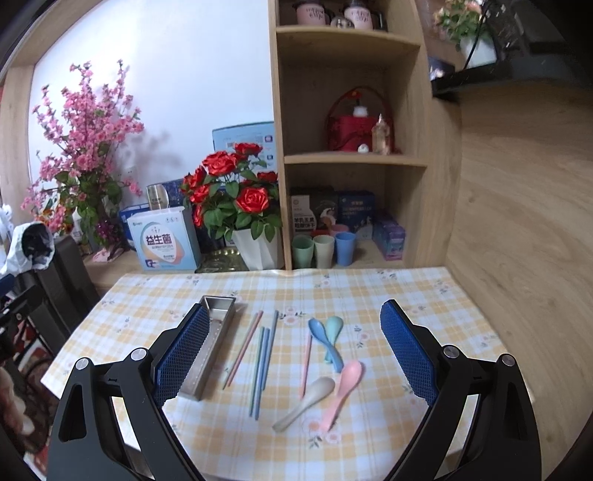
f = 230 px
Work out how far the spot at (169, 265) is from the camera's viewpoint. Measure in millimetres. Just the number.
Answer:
800
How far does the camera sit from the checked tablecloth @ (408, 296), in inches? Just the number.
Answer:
22.1
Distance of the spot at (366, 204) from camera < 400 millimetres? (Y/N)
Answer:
N.
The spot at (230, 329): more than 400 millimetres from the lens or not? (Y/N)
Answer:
Y.
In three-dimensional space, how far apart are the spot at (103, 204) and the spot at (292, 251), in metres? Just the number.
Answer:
1.043
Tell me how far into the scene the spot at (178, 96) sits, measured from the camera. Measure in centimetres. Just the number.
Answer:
76.3
